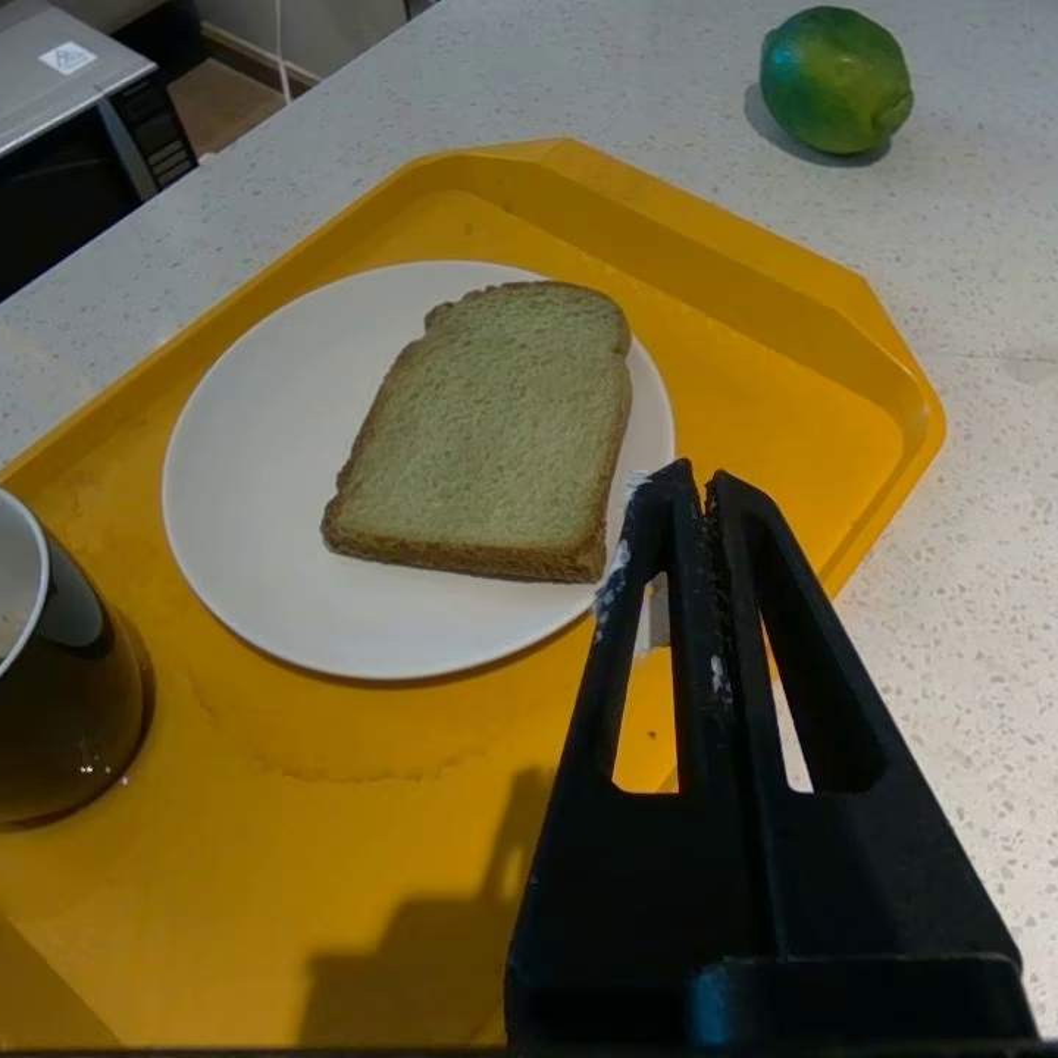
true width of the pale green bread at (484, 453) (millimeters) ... 100
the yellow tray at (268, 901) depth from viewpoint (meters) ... 0.306
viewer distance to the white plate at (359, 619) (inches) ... 13.7
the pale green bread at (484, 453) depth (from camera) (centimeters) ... 36.3
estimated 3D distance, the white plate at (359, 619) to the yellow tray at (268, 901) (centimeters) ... 9.9
